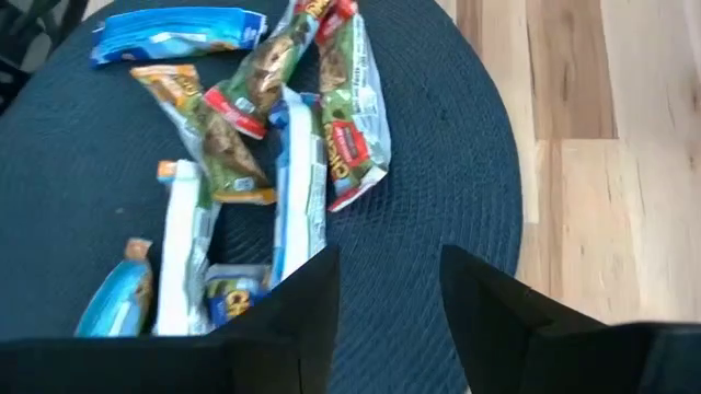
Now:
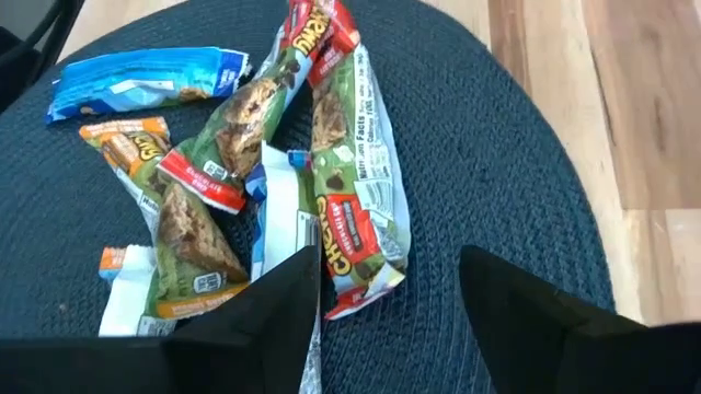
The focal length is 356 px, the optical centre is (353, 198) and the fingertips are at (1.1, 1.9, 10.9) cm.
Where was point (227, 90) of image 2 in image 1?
[250, 44]
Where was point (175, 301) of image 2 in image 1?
[222, 194]
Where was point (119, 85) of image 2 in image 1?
[158, 36]
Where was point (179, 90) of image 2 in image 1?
[210, 42]
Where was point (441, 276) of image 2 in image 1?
[411, 182]
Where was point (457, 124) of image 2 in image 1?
[427, 77]
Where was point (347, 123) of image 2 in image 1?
[347, 72]
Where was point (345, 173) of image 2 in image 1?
[345, 108]
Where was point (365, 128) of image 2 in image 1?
[360, 77]
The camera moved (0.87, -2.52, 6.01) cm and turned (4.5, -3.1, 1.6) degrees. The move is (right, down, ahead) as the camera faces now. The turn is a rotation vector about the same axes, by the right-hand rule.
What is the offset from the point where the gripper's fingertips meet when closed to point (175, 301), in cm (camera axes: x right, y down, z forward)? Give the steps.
Match in image 1: (222, 194)
Lens distortion: small
Corrected for the turn = (222, 194) rotated by (-4.5, 3.1, -1.6) degrees = (243, 225)
Parallax in y = 225 − 301 = -76 px
Pixels from centre = 225 − 198 = 27 px
Depth = (focal length × move down − pixels from centre × move ahead) / parallax = (356 × (-2.52) − 27 × 6.01) / (-76) = (-897.12 − 162.27) / (-76) = -1059.39 / (-76) = 13.9 cm
Right of the camera = (x − centre x) × depth / focal length = (175 − 353) × 13.9 / 356 = -7.0 cm
Down from the camera = (y − centre y) × depth / focal length = (301 − 198) × 13.9 / 356 = 4.0 cm
From the fingertips = (right, down, depth) − fingertips = (-7.0, 4.0, 13.9) − (1.1, 1.9, 10.9) = (-8.1, 2.1, 3.0) cm
Between the fingers? no
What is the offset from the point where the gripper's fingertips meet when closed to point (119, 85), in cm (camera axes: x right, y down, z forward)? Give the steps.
Match in image 1: (158, 36)
Lens distortion: small
Corrected for the turn = (158, 36) rotated by (-4.5, 3.1, -1.6) degrees = (184, 77)
Parallax in x = 184 − 119 = 65 px
Pixels from centre = 184 − 353 = -169 px
Depth = (focal length × move right − pixels from centre × move ahead) / parallax = (356 × 0.87 − (-169) × 6.01) / 65 = (309.72 − (-1015.69)) / 65 = 1325.41 / 65 = 20.4 cm
Right of the camera ≈ -13.5 cm
Down from the camera ≈ -6.6 cm
From the fingertips = (right, down, depth) − fingertips = (-13.5, -6.6, 20.4) − (1.1, 1.9, 10.9) = (-14.6, -8.5, 9.5) cm
Between the fingers? no
